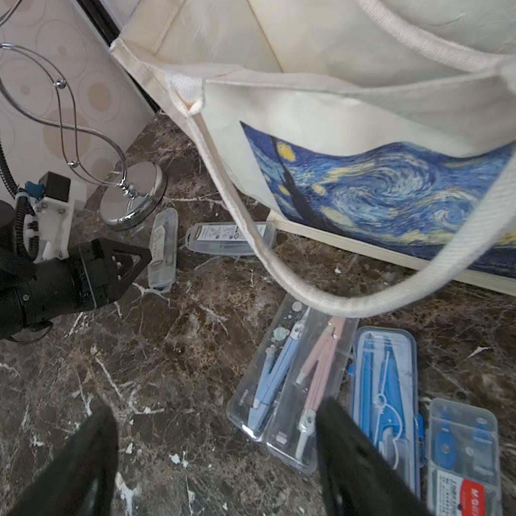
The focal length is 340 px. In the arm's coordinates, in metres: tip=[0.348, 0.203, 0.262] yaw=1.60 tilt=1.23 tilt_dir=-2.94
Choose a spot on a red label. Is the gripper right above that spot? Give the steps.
Red label: at (473, 492)
Spot straight below the gripper: (359, 504)
Error right in the image: about 0.077 m
Error up in the image: about 0.003 m
Image right, in the arm's axes = (cos(yaw), sin(yaw)) = (cos(1.60), sin(1.60)) = (-0.029, 1.000)
Image up, in the arm's axes = (-sin(yaw), cos(yaw)) = (-1.000, -0.029)
Move = error right * image right + error up * image up = 0.077 * (-0.029, 1.000) + 0.003 * (-1.000, -0.029) = (-0.005, 0.077) m
Target = tip + move = (0.348, 0.203) + (-0.005, 0.077) = (0.343, 0.280) m
Length of the move = sqrt((-0.005)^2 + 0.077^2) = 0.077 m
Lined up (within 0.02 m)? 0.077 >= 0.02, so no
